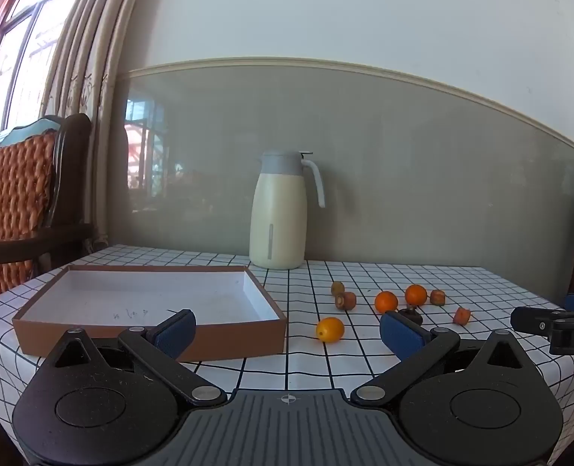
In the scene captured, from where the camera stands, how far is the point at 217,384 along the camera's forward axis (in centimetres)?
24.8

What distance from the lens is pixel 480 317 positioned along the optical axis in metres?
0.410

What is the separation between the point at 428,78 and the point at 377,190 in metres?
0.434

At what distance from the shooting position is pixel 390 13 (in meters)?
0.697

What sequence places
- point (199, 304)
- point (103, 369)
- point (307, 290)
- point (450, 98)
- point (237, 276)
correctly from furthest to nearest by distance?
point (450, 98)
point (307, 290)
point (237, 276)
point (199, 304)
point (103, 369)

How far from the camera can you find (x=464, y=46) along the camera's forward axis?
70.3 cm

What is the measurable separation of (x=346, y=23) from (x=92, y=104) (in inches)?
33.58

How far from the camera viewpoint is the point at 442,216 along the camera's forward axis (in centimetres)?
77.6

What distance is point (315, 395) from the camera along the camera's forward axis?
2.33 inches

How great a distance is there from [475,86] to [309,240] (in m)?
0.810

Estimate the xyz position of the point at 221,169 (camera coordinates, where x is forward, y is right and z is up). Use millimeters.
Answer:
(772, -185, 182)

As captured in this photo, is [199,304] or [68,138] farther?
[68,138]

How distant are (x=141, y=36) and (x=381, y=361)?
1153mm

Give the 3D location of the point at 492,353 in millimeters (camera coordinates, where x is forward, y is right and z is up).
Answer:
(65, 65, -37)

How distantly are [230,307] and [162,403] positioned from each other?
0.392 metres

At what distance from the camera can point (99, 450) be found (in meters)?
0.033

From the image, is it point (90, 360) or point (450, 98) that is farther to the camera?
point (450, 98)

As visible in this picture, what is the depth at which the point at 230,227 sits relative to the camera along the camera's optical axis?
0.793 metres

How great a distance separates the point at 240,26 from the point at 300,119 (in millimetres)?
395

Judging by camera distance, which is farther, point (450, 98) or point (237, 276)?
point (450, 98)

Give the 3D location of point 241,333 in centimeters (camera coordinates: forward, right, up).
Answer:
(29.1, -5.0, -11.0)

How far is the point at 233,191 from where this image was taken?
780 mm

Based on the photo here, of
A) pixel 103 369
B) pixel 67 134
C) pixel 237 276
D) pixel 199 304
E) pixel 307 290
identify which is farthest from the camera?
pixel 67 134
